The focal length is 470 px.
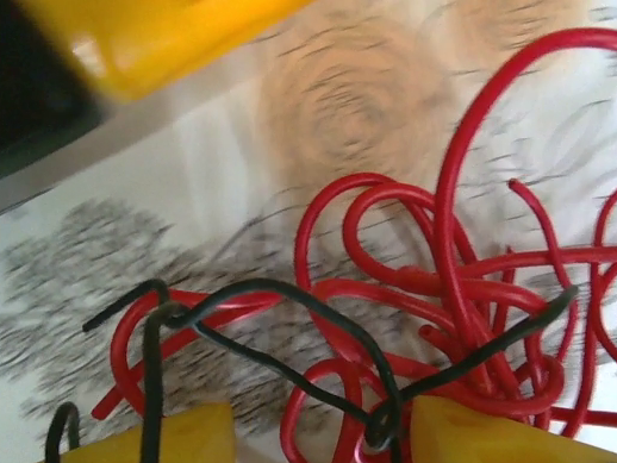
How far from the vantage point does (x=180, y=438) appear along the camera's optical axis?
73 mm

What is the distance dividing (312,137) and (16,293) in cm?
6.8

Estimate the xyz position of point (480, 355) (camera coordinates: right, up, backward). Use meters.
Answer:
(0.030, -0.022, -0.080)

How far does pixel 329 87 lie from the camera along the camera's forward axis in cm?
9.7

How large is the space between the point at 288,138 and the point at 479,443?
6.6 centimetres

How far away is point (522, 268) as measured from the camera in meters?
0.101

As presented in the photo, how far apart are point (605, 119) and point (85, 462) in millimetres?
120

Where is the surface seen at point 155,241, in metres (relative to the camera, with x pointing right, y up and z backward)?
(-0.031, -0.002, -0.095)

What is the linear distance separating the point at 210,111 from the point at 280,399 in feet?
0.203

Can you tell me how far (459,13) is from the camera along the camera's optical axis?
0.098 meters

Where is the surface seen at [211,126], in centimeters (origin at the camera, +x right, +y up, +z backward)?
(-2.0, 2.1, -9.5)

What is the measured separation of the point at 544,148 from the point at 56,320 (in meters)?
0.109

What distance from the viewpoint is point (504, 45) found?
0.099m

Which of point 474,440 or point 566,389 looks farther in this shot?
point 566,389

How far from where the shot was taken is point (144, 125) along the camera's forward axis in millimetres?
94

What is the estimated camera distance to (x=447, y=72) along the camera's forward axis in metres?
0.099

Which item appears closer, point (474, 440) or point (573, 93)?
point (474, 440)

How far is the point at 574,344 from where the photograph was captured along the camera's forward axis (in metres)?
0.103

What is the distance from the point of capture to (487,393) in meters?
0.083

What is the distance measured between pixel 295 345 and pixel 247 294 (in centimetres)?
2.1
